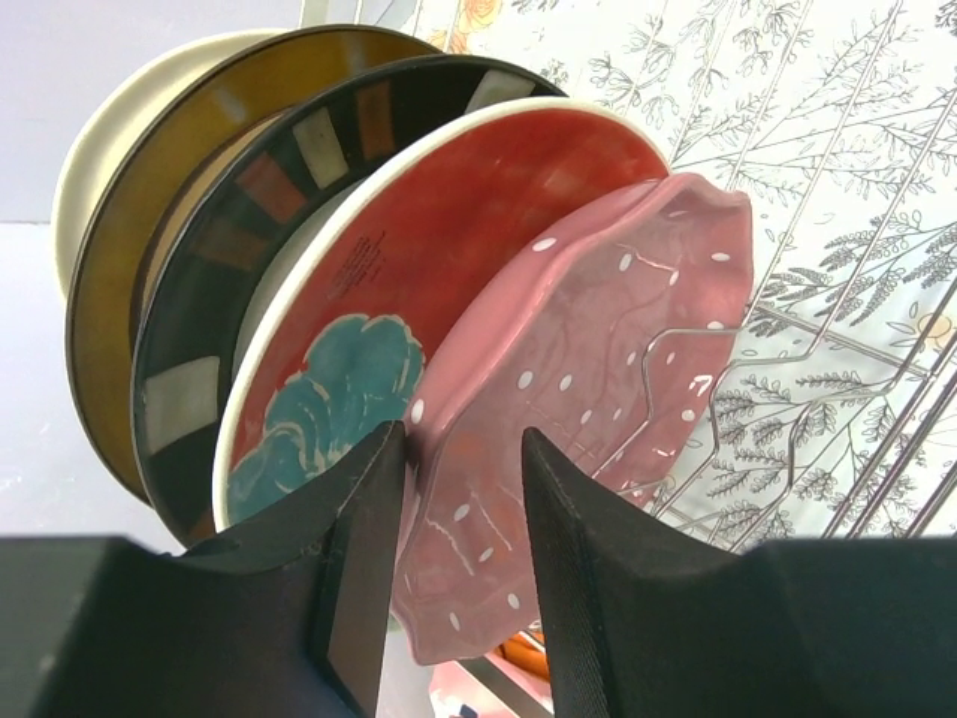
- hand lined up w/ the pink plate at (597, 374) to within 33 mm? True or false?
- False
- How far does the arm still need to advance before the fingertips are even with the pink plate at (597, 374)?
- 50 mm
